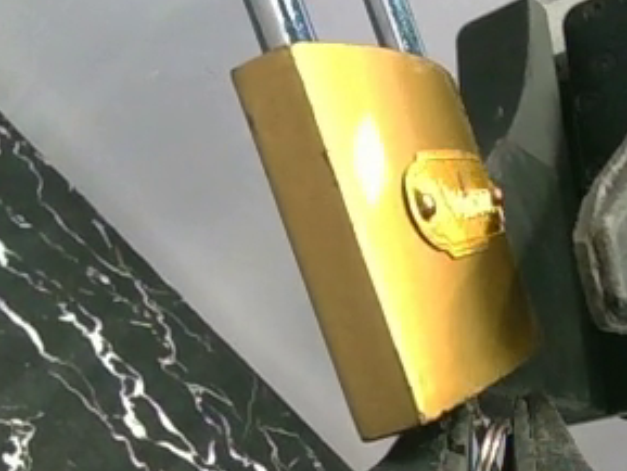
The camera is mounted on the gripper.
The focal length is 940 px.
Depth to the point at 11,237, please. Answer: From the lens, the point at 11,237 is about 749 mm away.
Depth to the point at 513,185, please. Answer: From the lens, the point at 513,185 is about 178 mm away.
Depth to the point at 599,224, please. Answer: From the lens, the point at 599,224 is about 116 mm away.
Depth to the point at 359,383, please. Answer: From the lens, the point at 359,383 is about 111 mm away.
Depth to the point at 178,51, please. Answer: From the lens, the point at 178,51 is about 787 mm away.
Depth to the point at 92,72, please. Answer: From the lens, the point at 92,72 is about 826 mm away.
